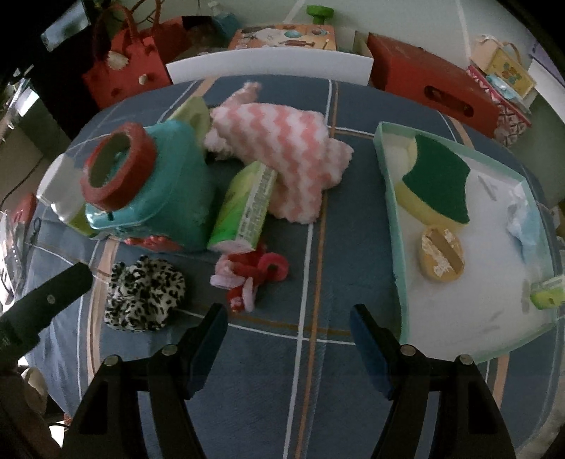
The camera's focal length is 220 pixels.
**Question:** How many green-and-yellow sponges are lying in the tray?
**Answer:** There is one green-and-yellow sponge in the tray.

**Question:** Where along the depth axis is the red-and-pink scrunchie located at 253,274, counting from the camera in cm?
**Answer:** Approximately 14.6 cm

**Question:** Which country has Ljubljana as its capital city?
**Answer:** Slovenia

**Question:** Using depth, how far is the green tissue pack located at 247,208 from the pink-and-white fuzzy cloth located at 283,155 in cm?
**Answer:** Approximately 4.7 cm

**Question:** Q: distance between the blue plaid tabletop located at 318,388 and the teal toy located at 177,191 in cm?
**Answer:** Approximately 16.3 cm

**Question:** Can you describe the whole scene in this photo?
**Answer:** A dark blue table with a plaid pattern holds a mix of household items, including fabric pieces, a teal object and a pale tray with a sponge in it. Black gripper fingers reach in from the bottom and left, and boxes and bags clutter the background.

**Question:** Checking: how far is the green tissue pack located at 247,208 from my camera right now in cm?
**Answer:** Approximately 13.9 cm

